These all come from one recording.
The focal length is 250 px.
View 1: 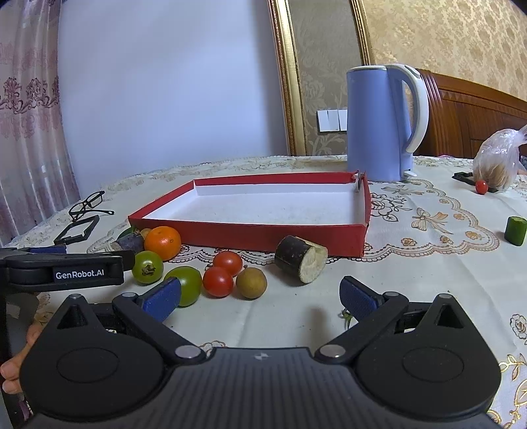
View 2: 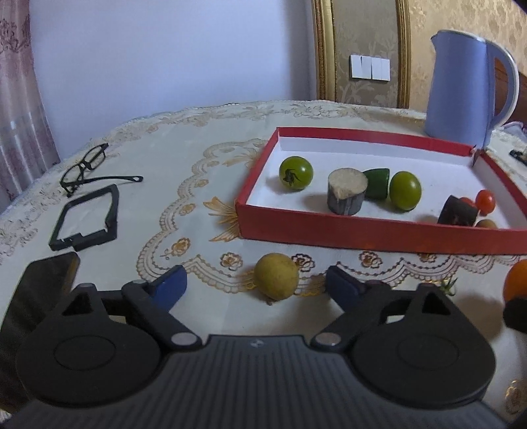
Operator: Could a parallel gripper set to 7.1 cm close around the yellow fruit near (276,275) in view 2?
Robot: yes
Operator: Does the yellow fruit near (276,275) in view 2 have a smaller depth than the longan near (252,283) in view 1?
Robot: yes
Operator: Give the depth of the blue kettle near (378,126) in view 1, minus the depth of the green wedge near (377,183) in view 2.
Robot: 19.2 cm
